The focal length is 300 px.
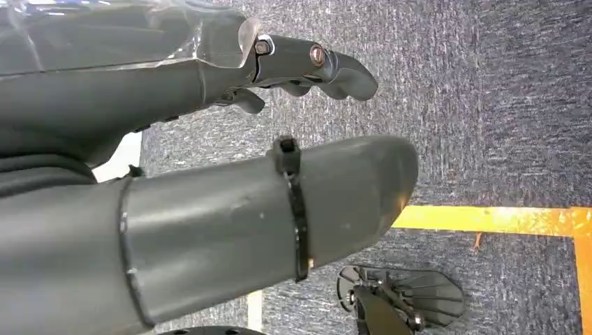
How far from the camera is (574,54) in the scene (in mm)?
456

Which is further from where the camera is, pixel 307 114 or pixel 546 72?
pixel 307 114

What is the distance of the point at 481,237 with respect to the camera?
1.611ft

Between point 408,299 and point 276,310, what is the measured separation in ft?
1.04

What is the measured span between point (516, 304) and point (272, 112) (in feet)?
2.00

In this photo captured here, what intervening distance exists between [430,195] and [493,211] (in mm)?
100

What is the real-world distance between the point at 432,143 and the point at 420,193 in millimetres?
95

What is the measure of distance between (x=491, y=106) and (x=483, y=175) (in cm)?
11.9

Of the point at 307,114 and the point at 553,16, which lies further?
the point at 307,114

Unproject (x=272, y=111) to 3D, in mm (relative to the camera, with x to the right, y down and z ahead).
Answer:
(-72, -145, 751)

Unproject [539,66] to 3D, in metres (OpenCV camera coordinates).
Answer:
(0.384, -0.165, 0.476)

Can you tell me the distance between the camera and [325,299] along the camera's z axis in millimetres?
634

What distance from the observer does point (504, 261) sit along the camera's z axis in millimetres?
471

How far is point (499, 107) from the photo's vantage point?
0.50 meters

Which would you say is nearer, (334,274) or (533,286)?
(533,286)

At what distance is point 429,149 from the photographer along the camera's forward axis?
1.795ft

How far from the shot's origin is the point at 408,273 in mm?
537

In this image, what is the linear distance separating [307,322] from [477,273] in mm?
362

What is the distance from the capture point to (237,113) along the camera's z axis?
816mm

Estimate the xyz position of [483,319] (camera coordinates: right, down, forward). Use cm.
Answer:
(29.3, 24.3, 47.6)

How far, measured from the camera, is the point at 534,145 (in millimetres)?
467
